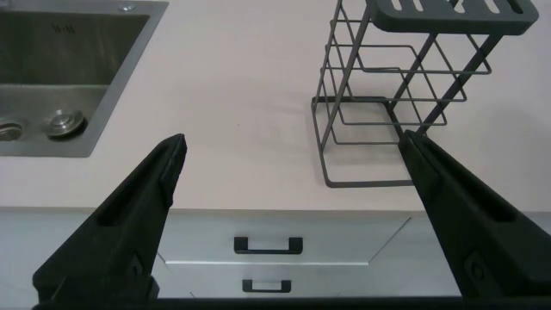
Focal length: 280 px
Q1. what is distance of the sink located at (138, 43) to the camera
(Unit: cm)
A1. around 54.7 cm

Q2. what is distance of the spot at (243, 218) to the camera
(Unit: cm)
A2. around 37.4 cm

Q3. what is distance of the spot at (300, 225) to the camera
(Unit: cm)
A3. around 39.4 cm

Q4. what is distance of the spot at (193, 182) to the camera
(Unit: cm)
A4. around 35.7 cm

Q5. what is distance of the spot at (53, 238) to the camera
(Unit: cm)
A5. around 39.3 cm

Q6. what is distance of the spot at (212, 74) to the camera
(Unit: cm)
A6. around 49.1 cm

